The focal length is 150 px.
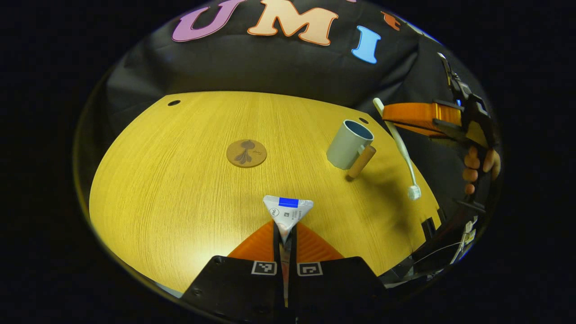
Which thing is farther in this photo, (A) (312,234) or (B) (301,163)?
(B) (301,163)

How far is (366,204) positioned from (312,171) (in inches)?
5.36

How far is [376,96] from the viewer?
24.48 inches

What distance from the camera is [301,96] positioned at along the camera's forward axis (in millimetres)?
610

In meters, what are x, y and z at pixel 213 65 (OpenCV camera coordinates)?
(-0.294, -0.450, 0.381)

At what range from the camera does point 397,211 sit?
24.5 centimetres

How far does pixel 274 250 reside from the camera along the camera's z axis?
0.289 ft

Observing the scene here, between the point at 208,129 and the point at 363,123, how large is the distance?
0.59 m

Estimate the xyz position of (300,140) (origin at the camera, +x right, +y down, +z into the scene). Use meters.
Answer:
(0.031, -0.067, 0.340)

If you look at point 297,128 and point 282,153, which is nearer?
point 282,153

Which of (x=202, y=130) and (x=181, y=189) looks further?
(x=202, y=130)

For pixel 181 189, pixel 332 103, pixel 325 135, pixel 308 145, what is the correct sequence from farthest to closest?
1. pixel 332 103
2. pixel 325 135
3. pixel 308 145
4. pixel 181 189

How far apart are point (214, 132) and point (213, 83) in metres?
0.37

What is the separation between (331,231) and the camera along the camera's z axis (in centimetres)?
19.4

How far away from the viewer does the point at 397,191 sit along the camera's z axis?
0.29m

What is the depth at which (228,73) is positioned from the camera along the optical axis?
1.441ft

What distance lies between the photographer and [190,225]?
15.0 centimetres

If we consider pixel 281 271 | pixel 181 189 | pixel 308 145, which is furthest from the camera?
pixel 308 145

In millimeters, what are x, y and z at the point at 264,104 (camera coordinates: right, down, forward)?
(-79, -232, 443)

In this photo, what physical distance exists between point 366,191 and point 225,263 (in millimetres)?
291

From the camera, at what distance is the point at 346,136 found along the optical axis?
24.7cm

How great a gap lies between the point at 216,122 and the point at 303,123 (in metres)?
0.24

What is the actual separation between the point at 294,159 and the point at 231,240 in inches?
7.92
